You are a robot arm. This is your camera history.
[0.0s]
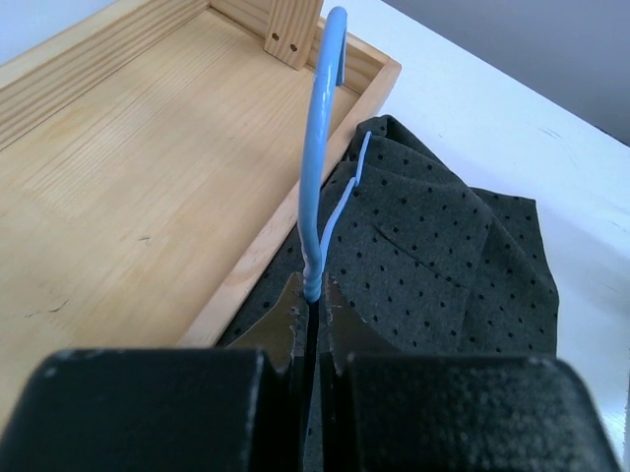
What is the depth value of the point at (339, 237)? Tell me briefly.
Its depth is about 30.1 cm.
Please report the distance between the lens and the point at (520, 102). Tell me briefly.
I'd say 49.5 cm.
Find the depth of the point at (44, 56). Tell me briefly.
Close to 28.5 cm.
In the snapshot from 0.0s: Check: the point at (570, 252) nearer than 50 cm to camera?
yes
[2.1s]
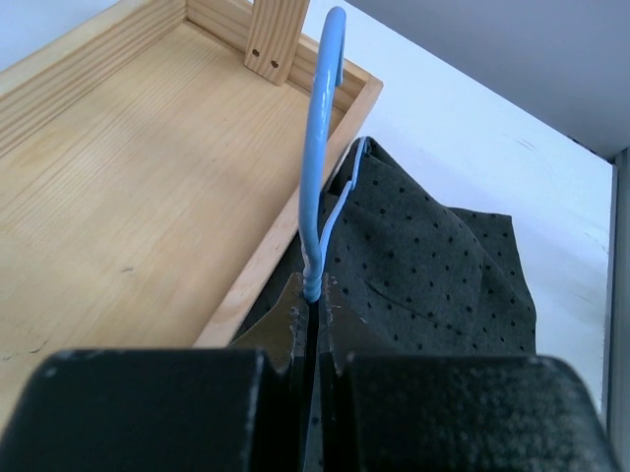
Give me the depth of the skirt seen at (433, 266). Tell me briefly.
33.0 cm from the camera.
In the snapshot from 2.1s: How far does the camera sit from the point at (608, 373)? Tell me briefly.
Depth: 37.4 cm.
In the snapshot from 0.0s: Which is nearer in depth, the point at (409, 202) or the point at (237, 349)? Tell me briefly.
Looks like the point at (237, 349).
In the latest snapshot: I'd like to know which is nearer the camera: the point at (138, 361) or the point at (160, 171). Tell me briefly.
The point at (138, 361).
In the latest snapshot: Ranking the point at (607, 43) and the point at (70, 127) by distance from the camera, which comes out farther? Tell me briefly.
Probably the point at (607, 43).
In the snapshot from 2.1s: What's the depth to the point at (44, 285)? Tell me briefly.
About 25.9 cm.
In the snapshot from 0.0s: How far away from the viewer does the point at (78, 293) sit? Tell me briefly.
It's about 25.9 cm away.
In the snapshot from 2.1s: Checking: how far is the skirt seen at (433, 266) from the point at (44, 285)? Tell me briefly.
Estimated: 29.2 cm.
